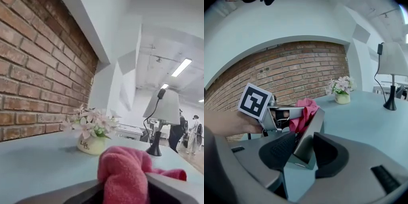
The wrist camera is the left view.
For my depth test, please say which of the pink cloth at [125, 199] and pixel [91, 100] is the farther object.
Answer:
Pixel [91, 100] is further.
Estimate the camera's range to pixel [38, 87].
Answer:
It's 47.3 cm away.
What depth does the camera see pixel [112, 192] at?
Answer:
Looks like 5.6 cm.
Pick the nearer of pixel [202, 116] and pixel [126, 173].
Answer:
Pretty sure it's pixel [126, 173].
Tell which is farther away: pixel [78, 84] or pixel [118, 97].
Answer:
Pixel [118, 97] is further away.
